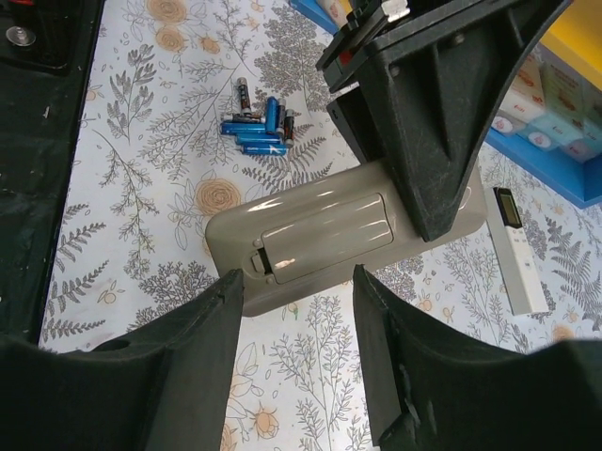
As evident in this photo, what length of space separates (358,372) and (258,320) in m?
0.10

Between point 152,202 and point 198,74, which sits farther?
point 198,74

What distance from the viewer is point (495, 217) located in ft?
1.44

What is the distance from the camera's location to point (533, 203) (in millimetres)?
502

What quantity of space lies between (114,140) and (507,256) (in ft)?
1.38

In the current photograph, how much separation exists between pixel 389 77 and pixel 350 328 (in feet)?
0.80

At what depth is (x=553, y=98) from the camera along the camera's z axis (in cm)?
48.7

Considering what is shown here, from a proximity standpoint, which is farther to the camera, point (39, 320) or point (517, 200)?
point (517, 200)

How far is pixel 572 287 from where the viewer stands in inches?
18.55

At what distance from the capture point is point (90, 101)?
307 mm

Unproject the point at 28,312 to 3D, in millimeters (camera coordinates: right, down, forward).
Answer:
(-180, 55, 242)

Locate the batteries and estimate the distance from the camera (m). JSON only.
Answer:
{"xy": [256, 127], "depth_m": 0.353}

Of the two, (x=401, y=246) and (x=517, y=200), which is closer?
(x=401, y=246)

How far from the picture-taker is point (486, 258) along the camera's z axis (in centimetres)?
42.6

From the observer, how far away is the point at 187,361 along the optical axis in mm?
75

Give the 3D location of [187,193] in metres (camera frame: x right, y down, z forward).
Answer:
(-0.096, -0.031, 0.312)

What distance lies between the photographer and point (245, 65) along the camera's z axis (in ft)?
1.27

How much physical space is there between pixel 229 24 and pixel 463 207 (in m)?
0.35

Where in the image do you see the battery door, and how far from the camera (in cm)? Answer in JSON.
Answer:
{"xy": [324, 235], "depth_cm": 15.8}

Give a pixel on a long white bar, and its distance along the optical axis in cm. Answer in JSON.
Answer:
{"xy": [517, 246], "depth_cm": 41.7}
